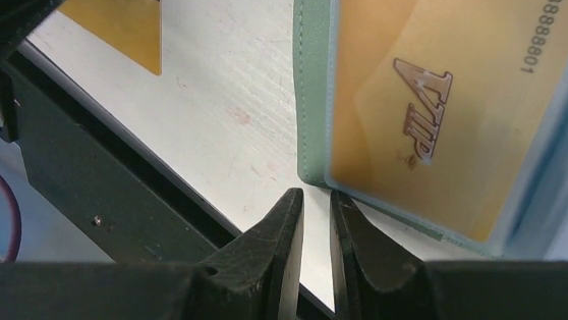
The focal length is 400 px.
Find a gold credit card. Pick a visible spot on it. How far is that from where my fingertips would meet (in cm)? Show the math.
Where the fingertips would meet: pixel (315, 198), depth ≈ 14.9 cm
Gold credit card: pixel (466, 1), depth ≈ 8.8 cm
Ahead = object depth − fingertip depth = 8.8 − 14.9 = -6.1 cm
Right of the fingertips ≈ 3.5 cm
Down from the fingertips ≈ -5.1 cm
Straight-line distance = √(ahead² + right² + down²) = √((-6.1)² + 3.5² + (-5.1)²) = 8.7 cm
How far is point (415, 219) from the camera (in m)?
0.133
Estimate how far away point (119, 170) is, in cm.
24.2
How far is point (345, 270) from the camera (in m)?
0.079
